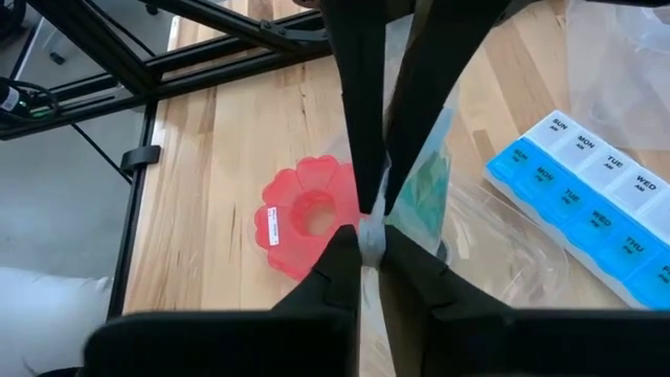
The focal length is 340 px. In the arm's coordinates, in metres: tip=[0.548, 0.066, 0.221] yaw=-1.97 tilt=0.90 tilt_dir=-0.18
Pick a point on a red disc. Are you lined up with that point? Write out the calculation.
Red disc: at (304, 214)
Where the gripper would land, going straight down: (410, 328)
Gap right in the image: about -0.091 m
Gap up in the image: about 0.105 m
Image right, in the arm's axes = (cos(yaw), sin(yaw)) = (cos(-1.97), sin(-1.97)) = (-0.389, -0.921)
Image up, in the arm's axes = (-sin(yaw), cos(yaw)) = (0.921, -0.389)
Move = gap right * image right + gap up * image up = -0.091 * (-0.389, -0.921) + 0.105 * (0.921, -0.389) = (0.132, 0.043) m
Target = tip + move = (0.548, 0.066) + (0.132, 0.043) = (0.680, 0.109) m
Distance to move = sqrt(0.132^2 + 0.043^2) = 0.139 m
Lined up (within 0.02 m)? 0.139 >= 0.02, so no
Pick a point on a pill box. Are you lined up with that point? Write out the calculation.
Pill box: at (586, 204)
Where the gripper would land, going straight down: (410, 328)
Gap right in the image: about 0.152 m
Gap up in the image: about 0.085 m
Image right, in the arm's axes = (cos(yaw), sin(yaw)) = (cos(-1.97), sin(-1.97)) = (-0.389, -0.921)
Image up, in the arm's axes = (-sin(yaw), cos(yaw)) = (0.921, -0.389)
Move = gap right * image right + gap up * image up = 0.152 * (-0.389, -0.921) + 0.085 * (0.921, -0.389) = (0.019, -0.173) m
Target = tip + move = (0.548, 0.066) + (0.019, -0.173) = (0.567, -0.107) m
Distance to move = sqrt(0.019^2 + (-0.173)^2) = 0.174 m
Lined up (within 0.02 m)? 0.174 >= 0.02, so no
